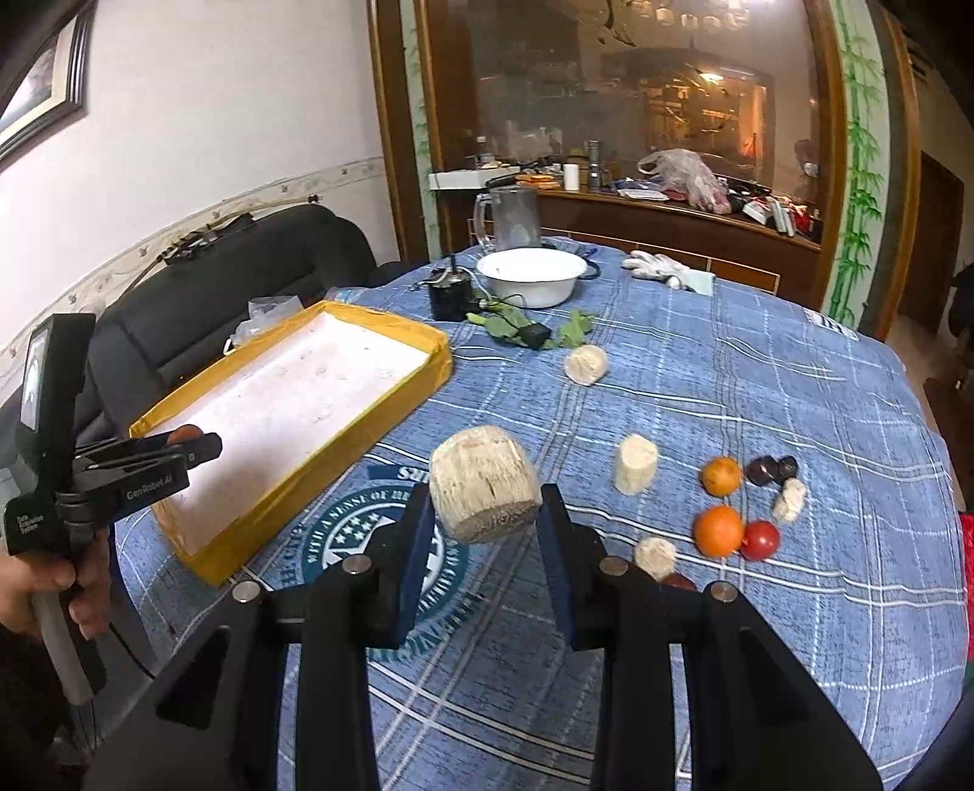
Printed on a clear overhead transparency and flipped over, which side of the beige cut fruit chunk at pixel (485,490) would the red tomato at pixel (762,536) show up on, right or left?
left

If the beige cut fruit chunk is ranked as more distant from the camera than the red tomato at pixel (762,536), is that ranking wrong or correct?
wrong

Which way, rightward or leftward in the camera's view, must the red tomato at pixel (762,536) be slid to knock into the beige cut fruit chunk?
leftward

